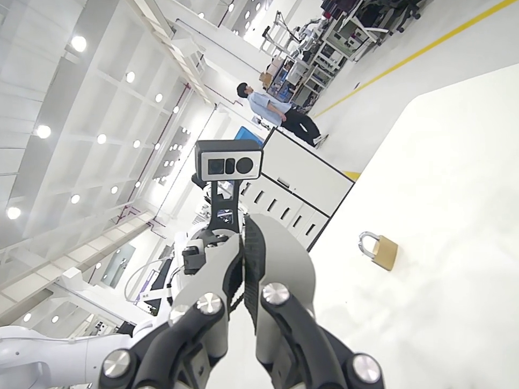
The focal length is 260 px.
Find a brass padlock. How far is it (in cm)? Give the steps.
Location: (383, 254)
Endpoints: (371, 259), (385, 236)
Size in pixels = sqrt((385 - 371)^2 + (259 - 236)^2) = 27 px
Real size: about 4.1 cm
Depth = focal length * real size / size in pixels = 260 * 4.1 / 27 = 39.5 cm
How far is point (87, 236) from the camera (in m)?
5.695
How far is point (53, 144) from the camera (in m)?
3.781
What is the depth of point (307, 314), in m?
0.081
